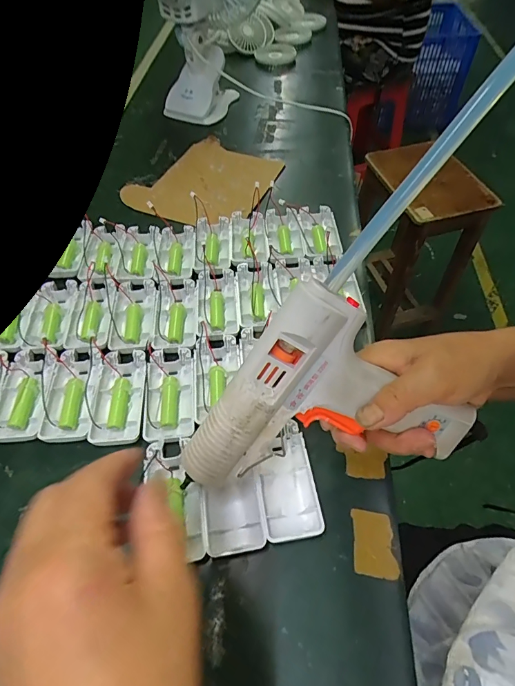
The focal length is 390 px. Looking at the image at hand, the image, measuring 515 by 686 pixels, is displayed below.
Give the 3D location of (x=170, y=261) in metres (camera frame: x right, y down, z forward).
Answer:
(-0.103, -0.096, 0.461)

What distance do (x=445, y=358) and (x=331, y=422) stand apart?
3.51 inches

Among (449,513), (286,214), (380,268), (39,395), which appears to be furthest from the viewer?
(380,268)

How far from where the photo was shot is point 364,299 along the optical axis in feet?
1.390

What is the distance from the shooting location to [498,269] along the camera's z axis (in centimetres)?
147.8

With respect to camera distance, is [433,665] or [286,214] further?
[286,214]

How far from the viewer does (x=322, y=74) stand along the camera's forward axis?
2.229 ft

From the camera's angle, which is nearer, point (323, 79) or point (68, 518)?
point (68, 518)

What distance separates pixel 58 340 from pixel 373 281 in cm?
99.3

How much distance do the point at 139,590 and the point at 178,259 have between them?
1.229ft

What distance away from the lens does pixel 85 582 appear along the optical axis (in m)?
0.137

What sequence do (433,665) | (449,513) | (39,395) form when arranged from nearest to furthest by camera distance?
(433,665)
(39,395)
(449,513)

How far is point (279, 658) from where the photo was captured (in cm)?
26.5

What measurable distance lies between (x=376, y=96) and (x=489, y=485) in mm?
1141

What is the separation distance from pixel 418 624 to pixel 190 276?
39.3cm

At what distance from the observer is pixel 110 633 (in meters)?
0.132

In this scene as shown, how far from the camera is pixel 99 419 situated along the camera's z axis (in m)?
0.351

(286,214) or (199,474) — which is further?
(286,214)

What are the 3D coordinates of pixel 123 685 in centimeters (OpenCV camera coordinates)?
(-4.3, 11.0, 12.6)

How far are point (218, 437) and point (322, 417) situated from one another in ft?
0.250

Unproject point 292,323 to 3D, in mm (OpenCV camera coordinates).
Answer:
(21, -12, 240)

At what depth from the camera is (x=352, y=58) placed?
99.6cm

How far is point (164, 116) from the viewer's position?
2.133ft
